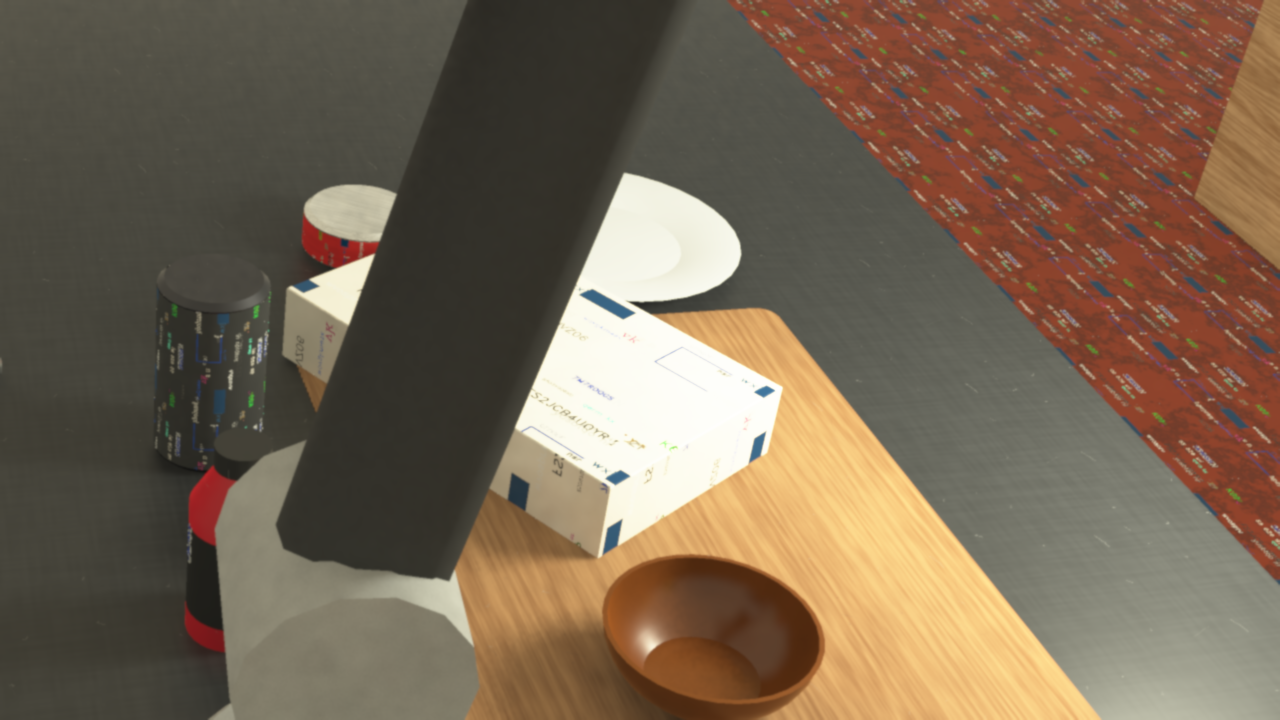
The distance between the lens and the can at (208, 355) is 107.8 cm.
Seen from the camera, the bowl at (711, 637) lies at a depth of 106.0 cm.
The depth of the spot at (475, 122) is 68.5 cm.
